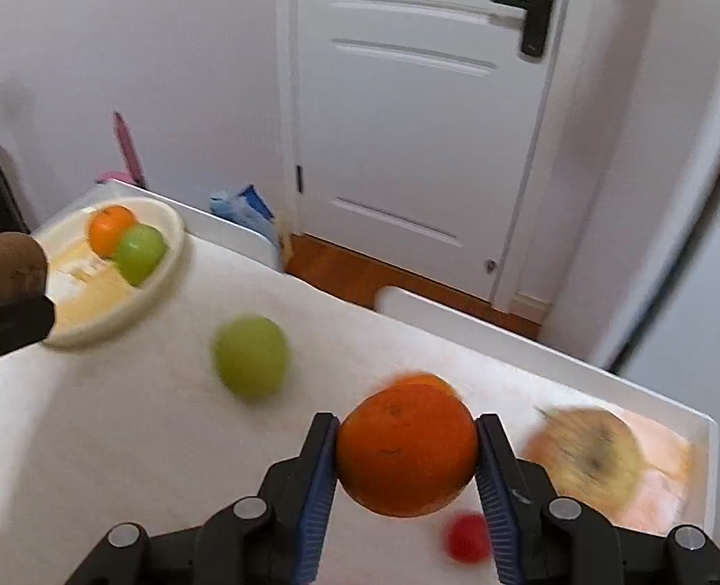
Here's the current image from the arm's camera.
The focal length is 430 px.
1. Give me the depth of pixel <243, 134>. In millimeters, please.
1238 mm
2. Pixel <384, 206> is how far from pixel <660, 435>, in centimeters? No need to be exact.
121 cm
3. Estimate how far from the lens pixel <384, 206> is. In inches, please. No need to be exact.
55 in
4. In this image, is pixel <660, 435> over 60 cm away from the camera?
No
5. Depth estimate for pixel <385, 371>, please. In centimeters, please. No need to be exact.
30 cm
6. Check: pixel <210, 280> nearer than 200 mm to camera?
No
